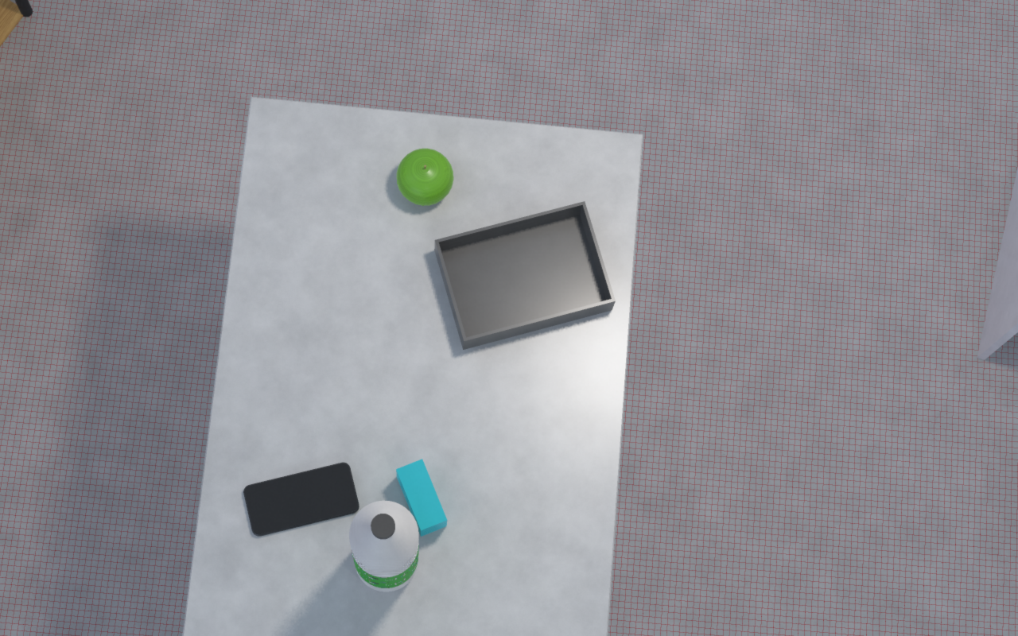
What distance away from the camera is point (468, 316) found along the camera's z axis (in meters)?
2.784

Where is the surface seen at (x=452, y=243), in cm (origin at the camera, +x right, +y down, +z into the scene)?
(-8.1, -10.6, 278.7)

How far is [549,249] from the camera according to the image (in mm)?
2815

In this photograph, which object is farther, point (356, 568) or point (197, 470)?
point (197, 470)

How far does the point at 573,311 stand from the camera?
2.744 m

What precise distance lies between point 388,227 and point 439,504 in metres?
0.422

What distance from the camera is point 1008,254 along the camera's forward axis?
3.477 m

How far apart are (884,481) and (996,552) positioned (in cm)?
22.8

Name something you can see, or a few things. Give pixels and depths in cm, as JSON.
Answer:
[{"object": "bin", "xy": [524, 275], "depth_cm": 280.4}, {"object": "block", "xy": [421, 497], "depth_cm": 266.1}]

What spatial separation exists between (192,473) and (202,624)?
2.462ft

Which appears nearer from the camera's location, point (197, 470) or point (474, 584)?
point (474, 584)

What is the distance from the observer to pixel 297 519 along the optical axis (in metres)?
2.693

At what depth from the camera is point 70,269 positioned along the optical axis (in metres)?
3.466

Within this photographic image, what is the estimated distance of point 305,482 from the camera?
2.707m

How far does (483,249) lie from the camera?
110.67 inches

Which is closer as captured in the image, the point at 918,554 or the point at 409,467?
the point at 409,467

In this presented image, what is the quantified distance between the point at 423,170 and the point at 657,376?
86.2cm

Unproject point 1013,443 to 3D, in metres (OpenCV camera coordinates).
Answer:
(0.895, 0.222, 3.465)
